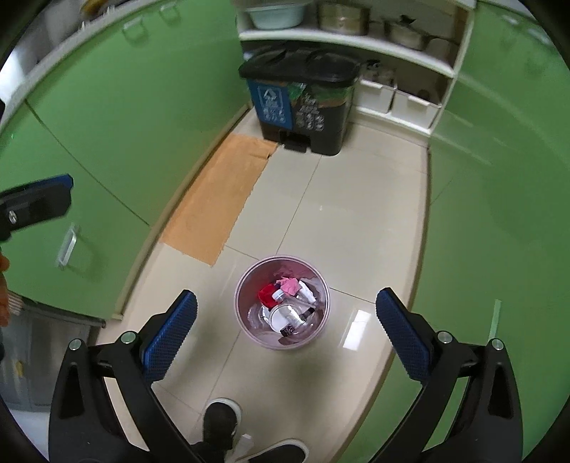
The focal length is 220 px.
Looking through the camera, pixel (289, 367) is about 55.5 centimetres away.
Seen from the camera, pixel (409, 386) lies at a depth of 33.1 centimetres.
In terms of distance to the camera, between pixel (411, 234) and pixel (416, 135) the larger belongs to pixel (416, 135).
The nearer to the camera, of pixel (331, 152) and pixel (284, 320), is pixel (284, 320).
